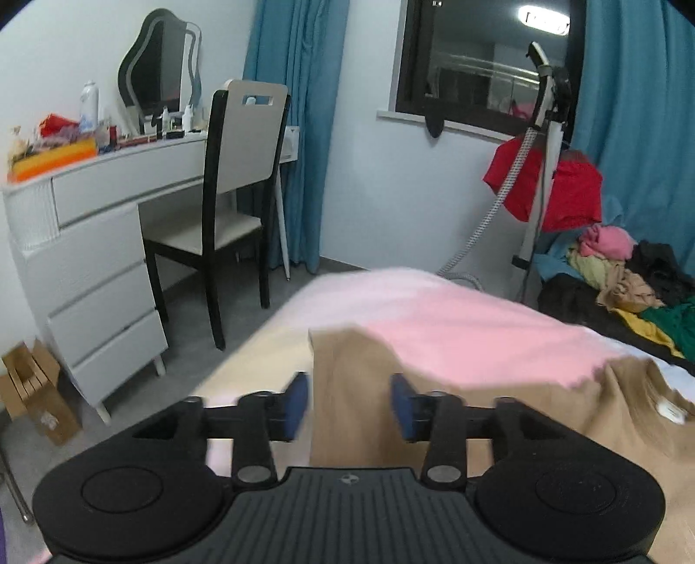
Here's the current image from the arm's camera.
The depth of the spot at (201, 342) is 1.082 m.
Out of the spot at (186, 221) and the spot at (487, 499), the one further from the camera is the spot at (186, 221).
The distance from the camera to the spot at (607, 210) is 0.885 m.
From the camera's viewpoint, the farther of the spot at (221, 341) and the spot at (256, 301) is the spot at (256, 301).
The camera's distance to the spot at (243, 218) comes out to 1.148 m.
